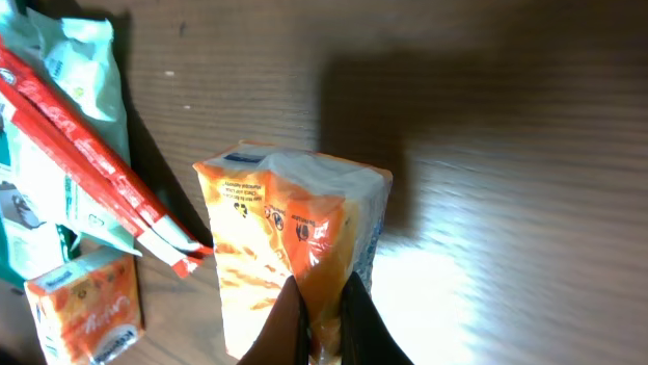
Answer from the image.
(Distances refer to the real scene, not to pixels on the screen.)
Please estimate how far point <231, 220> lies from point <102, 158>. That's roughly 11 cm.
What distance is point <102, 158> from the camera at? 16 cm from the camera.
Taking point <231, 220> as the reference, how far behind it is point <130, 259> in depth? 12 cm farther.
Please report the distance between the lens and point <569, 304>. 12 cm or so.
20 cm: is point <608, 232> farther than that from the camera? no
